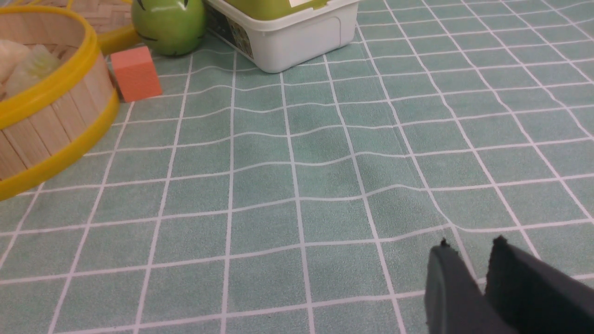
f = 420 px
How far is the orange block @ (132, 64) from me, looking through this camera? 38.3 cm
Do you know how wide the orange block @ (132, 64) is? 3.5 cm
